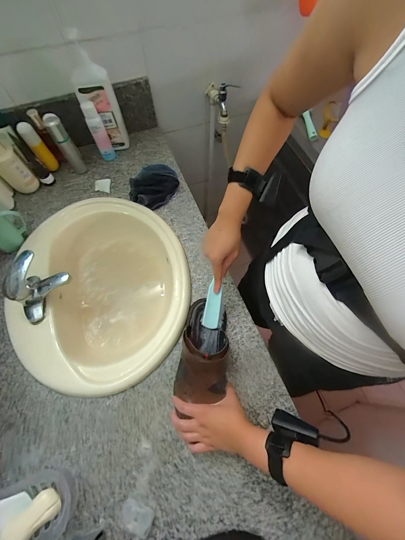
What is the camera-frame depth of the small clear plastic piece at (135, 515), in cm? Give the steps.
Edges: (121, 509), (151, 526)
Actual span parallel to the image plane ≈ 6.2 cm
Span in the image = √((151 - 121)² + (526 - 509)²) = 34 px
Focal length ≈ 230 px
Depth = focal length · actual span / span in the image = 230 · 6.2 / 34 = 41.9 cm
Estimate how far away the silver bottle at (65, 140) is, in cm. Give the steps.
Edges: (46, 113), (82, 173)
Actual span parallel to the image plane ≈ 21.1 cm
Span in the image = √((82 - 46)² + (173 - 113)²) = 70 px
Depth = focal length · actual span / span in the image = 230 · 21.1 / 70 = 69.3 cm
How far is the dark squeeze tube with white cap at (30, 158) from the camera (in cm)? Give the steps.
Edges: (9, 133), (51, 186)
Actual span parallel to the image plane ≈ 20.1 cm
Span in the image = √((51 - 9)² + (186 - 133)²) = 68 px
Depth = focal length · actual span / span in the image = 230 · 20.1 / 68 = 68.0 cm
